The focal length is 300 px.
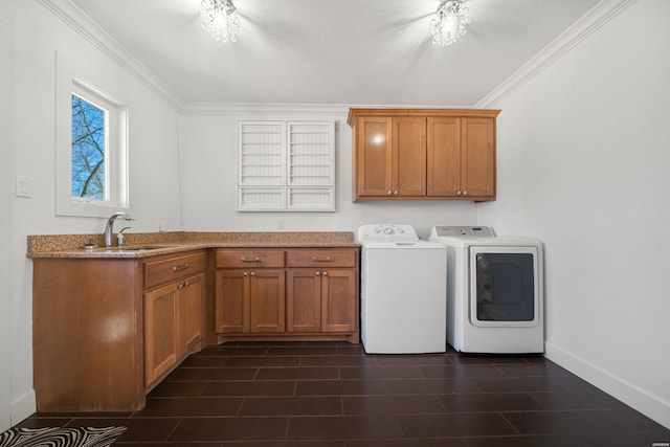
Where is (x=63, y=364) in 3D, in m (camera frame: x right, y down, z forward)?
(-1.50, 0.78, 1.67)

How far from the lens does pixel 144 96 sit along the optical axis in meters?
2.67

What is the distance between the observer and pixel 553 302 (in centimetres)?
233

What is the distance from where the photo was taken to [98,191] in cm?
227

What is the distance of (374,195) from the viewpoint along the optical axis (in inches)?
119

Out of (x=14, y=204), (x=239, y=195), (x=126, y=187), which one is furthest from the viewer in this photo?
(x=239, y=195)

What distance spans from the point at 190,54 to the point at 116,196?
49.7 inches

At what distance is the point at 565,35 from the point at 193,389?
3483mm

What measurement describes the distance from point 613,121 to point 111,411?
11.1 ft

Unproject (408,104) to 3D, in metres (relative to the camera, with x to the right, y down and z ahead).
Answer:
(0.80, -1.30, 3.28)

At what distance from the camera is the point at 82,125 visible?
6.95 ft

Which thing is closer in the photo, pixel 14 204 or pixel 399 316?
pixel 14 204

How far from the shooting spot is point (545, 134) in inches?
94.9

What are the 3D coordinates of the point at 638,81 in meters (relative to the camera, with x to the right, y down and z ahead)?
(1.71, -0.80, 1.70)

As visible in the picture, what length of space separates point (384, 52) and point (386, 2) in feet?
1.68

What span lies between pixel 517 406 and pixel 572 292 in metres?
0.94

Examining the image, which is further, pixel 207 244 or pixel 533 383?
pixel 207 244

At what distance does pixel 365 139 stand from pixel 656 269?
7.44 ft

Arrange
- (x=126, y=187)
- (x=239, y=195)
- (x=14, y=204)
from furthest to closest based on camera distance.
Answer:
(x=239, y=195) > (x=126, y=187) > (x=14, y=204)

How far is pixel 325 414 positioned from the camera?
1681 millimetres

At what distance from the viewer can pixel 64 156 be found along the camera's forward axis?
6.02ft

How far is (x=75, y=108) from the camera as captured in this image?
6.76ft

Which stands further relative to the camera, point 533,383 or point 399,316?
point 399,316
